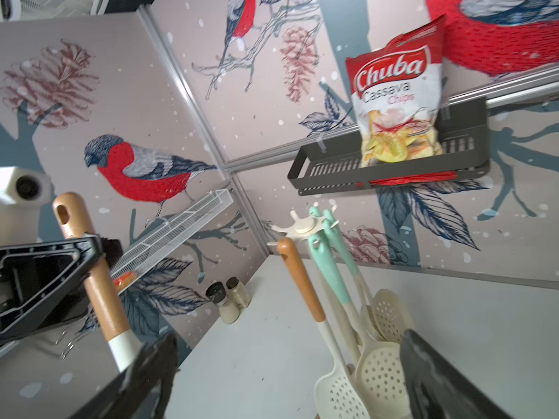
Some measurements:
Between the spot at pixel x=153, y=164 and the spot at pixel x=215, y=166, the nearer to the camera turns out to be the spot at pixel x=153, y=164.
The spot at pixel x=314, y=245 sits 27.3 cm from the camera.
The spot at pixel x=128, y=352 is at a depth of 18.7 cm.
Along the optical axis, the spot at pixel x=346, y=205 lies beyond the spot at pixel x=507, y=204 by 24.9 cm.
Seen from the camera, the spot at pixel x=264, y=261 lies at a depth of 104.3 cm.
